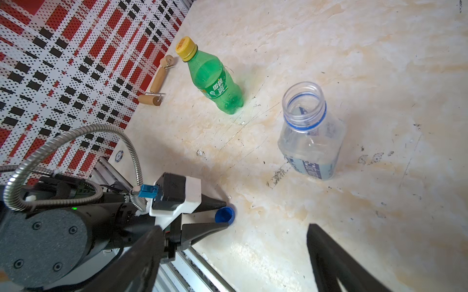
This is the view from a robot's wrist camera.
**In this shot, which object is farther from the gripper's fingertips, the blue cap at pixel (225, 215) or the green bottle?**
the green bottle

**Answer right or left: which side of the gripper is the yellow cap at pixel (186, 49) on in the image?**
left

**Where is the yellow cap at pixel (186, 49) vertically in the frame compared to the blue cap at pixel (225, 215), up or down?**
up

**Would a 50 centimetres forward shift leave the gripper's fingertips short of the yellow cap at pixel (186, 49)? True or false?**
false

